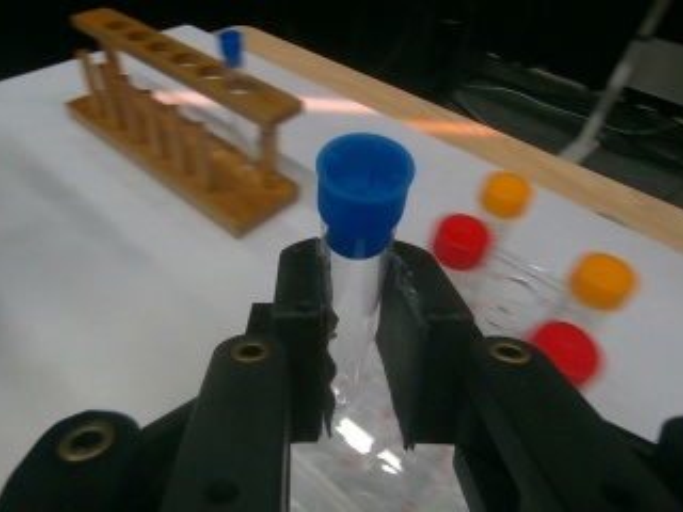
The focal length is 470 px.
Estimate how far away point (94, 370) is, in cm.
26.0
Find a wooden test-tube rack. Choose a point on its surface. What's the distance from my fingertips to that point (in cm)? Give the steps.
Where the fingertips would meet: pixel (343, 282), depth ≈ 11.2 cm
Wooden test-tube rack: pixel (235, 186), depth ≈ 35.8 cm
Forward = object depth − fingertip depth = 35.8 − 11.2 = 24.6 cm
Right of the fingertips ≈ -6.3 cm
Down from the fingertips ≈ -6.0 cm
Distance = √(forward² + right² + down²) = √(24.6² + (-6.3)² + (-6.0)²) = 26.1 cm
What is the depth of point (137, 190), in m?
0.372
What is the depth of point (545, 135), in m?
1.676
